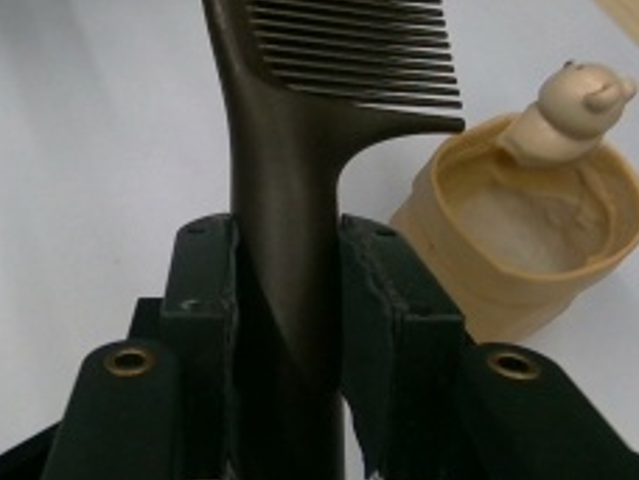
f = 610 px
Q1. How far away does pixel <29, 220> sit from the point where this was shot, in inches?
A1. Roughly 10.3 inches.

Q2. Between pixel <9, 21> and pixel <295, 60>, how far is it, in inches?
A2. Roughly 11.6 inches.

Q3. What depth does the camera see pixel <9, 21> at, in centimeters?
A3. Roughly 31.3 centimeters.

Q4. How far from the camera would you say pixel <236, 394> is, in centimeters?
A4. Roughly 8.4 centimeters.

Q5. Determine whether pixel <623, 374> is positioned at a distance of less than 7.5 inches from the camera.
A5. No.

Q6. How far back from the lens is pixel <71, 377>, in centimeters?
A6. Roughly 23.3 centimeters.

